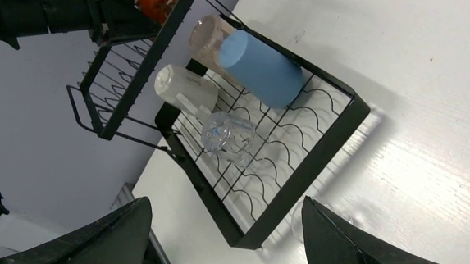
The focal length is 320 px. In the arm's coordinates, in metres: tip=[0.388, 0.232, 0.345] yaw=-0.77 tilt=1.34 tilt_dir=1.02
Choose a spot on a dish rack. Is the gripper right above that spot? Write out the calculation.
Dish rack: pixel (248, 199)
Where the gripper would land: (423, 258)
Error right in the picture ≈ -0.262 m
Error up in the picture ≈ 0.118 m
Picture right, in the arm's axes = (cos(yaw), sin(yaw)) = (cos(-0.77), sin(-0.77)) = (0.718, -0.696)
Picture up, in the arm's axes = (-sin(yaw), cos(yaw)) = (0.696, 0.718)
Move = error right * picture right + error up * picture up = -0.262 * (0.718, -0.696) + 0.118 * (0.696, 0.718) = (-0.106, 0.267) m
Goal = tip + move = (0.388, 0.232) + (-0.106, 0.267) = (0.282, 0.499) m
Distance to move = sqrt((-0.106)^2 + 0.267^2) = 0.287 m
Lined up (within 0.02 m)? 0.287 >= 0.02, so no
